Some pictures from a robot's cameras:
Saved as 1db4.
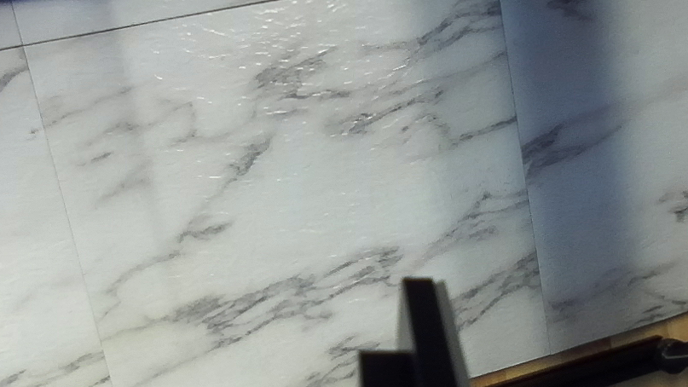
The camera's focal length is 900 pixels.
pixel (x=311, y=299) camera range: 59 cm
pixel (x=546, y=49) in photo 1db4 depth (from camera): 63 cm
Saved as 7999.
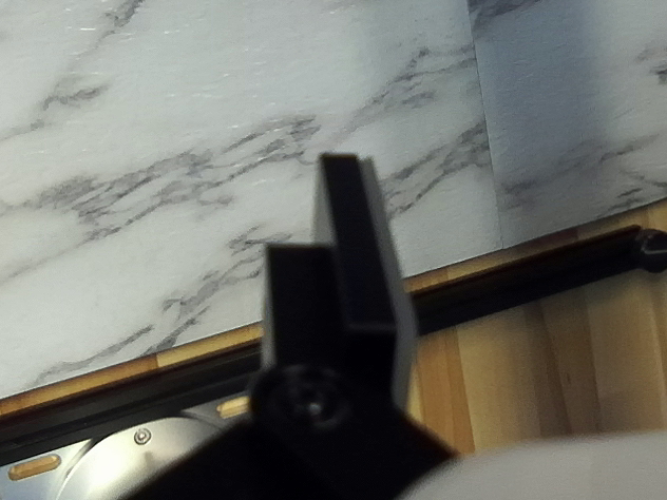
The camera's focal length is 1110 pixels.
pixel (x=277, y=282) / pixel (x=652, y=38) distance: 59 cm
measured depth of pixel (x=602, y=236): 69 cm
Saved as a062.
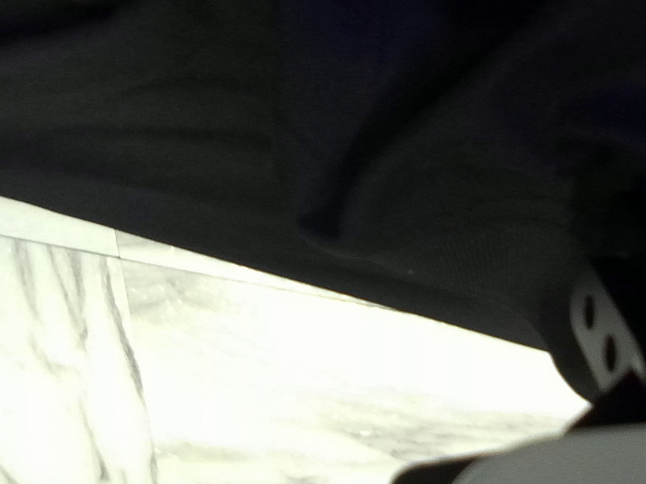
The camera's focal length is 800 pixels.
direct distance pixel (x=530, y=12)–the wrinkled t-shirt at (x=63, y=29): 14 cm
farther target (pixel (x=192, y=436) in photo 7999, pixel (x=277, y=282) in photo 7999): pixel (x=192, y=436) in photo 7999
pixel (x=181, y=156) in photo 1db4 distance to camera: 56 cm
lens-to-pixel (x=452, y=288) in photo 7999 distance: 65 cm
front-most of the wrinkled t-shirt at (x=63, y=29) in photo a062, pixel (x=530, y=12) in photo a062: pixel (x=530, y=12) in photo a062
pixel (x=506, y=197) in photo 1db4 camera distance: 63 cm
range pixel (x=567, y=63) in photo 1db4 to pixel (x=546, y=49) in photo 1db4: 2 cm
